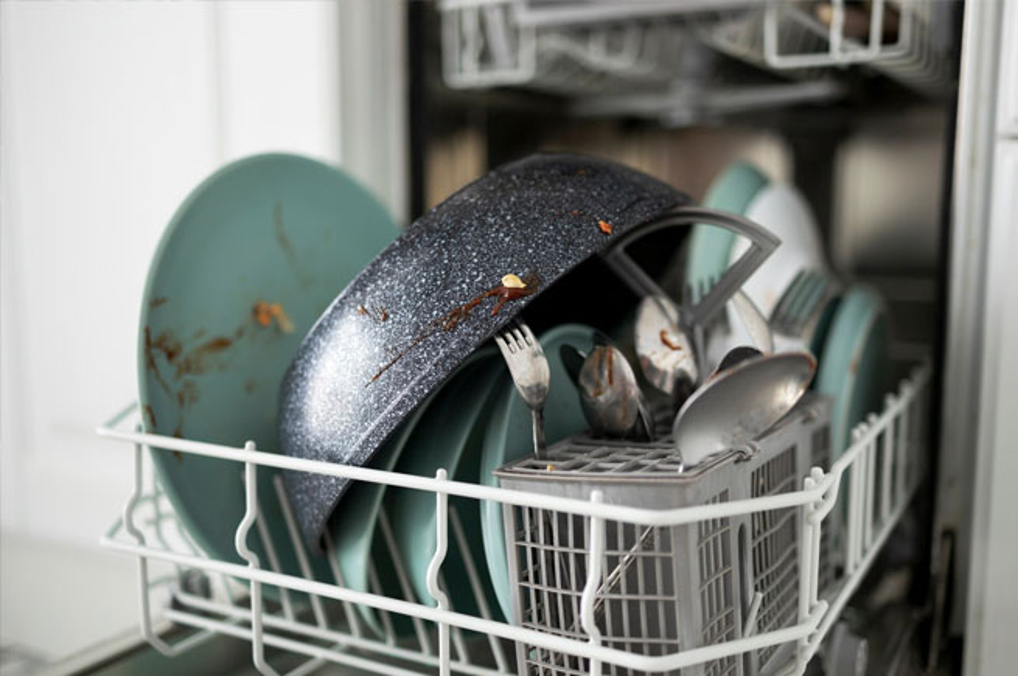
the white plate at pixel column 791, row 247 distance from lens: 100 centimetres
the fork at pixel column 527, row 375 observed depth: 76 centimetres
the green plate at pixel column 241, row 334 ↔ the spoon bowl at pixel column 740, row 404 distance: 34 centimetres
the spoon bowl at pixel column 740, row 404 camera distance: 72 centimetres
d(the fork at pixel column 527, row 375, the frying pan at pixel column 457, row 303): 5 centimetres
